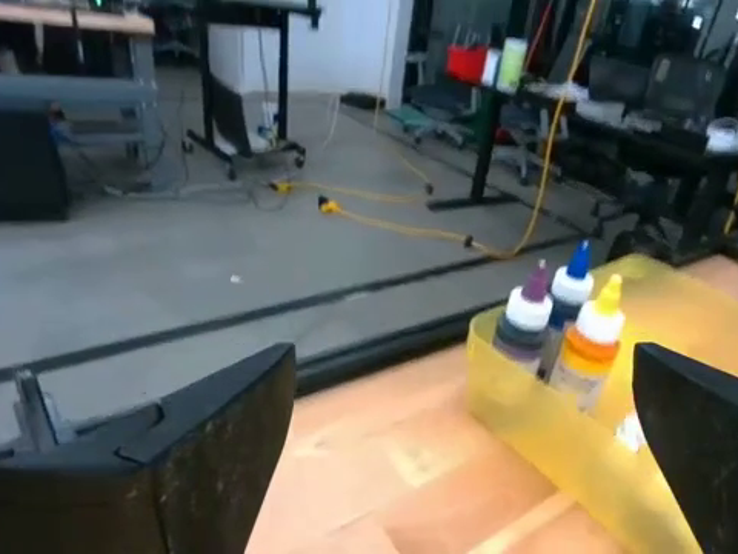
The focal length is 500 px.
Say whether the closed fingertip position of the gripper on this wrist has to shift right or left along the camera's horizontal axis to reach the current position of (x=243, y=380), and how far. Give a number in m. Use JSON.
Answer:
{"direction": "left", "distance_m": 0.042}

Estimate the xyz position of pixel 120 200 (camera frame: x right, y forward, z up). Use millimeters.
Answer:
(-1247, 2654, 385)

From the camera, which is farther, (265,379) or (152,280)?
(152,280)

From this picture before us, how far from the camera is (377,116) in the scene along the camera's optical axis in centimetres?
462.3

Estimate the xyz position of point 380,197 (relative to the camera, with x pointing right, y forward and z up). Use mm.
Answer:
(76, 2995, 473)

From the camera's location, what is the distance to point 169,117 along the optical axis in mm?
3683

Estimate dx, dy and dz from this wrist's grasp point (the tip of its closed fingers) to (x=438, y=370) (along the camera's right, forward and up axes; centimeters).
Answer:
(3.5, 28.5, -5.4)

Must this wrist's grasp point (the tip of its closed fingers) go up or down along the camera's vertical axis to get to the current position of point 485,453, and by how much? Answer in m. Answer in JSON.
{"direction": "down", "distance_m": 0.096}

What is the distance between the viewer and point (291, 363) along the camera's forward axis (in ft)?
0.348

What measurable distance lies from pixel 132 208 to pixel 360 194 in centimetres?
120.3

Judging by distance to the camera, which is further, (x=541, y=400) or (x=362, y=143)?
(x=362, y=143)

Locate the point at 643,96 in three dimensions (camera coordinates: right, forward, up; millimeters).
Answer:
(1313, 2255, 867)

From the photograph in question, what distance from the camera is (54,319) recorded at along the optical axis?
70.47 inches

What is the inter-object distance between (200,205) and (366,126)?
6.857 ft

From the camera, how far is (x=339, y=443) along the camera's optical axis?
1.053ft

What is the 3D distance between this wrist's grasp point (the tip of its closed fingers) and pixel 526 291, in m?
0.214

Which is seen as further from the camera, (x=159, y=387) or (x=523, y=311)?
(x=159, y=387)

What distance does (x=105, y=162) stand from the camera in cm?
305.3

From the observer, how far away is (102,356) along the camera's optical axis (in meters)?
1.637

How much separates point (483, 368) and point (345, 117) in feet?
14.633

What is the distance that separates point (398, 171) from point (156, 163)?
1501mm

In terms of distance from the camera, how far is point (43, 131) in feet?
7.403

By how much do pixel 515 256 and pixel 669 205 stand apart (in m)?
1.295

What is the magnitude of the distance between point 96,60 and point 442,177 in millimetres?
2049

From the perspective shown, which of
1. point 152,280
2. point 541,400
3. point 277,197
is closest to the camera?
point 541,400

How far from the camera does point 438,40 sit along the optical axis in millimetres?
4207

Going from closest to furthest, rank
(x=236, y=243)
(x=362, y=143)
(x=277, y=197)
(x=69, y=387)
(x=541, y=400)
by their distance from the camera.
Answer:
(x=541, y=400) → (x=69, y=387) → (x=236, y=243) → (x=277, y=197) → (x=362, y=143)
